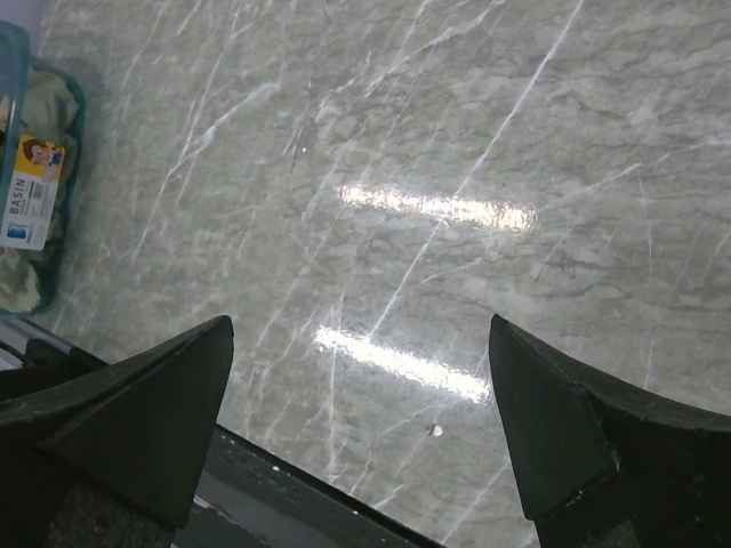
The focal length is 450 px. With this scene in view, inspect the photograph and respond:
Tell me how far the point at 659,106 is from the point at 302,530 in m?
0.384

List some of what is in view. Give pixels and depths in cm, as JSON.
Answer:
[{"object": "tub", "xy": [72, 206], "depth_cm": 54.9}, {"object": "paper label", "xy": [34, 188], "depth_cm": 49.5}]

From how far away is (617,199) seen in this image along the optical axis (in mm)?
261

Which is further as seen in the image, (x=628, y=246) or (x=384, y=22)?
(x=384, y=22)

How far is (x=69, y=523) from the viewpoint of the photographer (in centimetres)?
7.3

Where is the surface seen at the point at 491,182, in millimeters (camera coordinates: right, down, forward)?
(77, -60, 298)

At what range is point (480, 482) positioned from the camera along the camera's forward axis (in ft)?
0.949

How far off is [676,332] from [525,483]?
18.4cm

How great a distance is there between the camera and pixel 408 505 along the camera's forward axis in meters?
0.313

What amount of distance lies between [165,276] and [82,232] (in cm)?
16.7

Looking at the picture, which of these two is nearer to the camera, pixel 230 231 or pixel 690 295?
pixel 690 295

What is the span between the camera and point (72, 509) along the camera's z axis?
0.238 feet

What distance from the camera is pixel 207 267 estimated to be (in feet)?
1.395

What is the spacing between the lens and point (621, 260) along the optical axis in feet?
0.846

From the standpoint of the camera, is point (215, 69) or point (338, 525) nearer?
point (338, 525)

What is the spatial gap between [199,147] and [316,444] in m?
0.301

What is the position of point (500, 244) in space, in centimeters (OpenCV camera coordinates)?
(8.2, -1.8, 29.3)

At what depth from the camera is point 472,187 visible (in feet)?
0.998
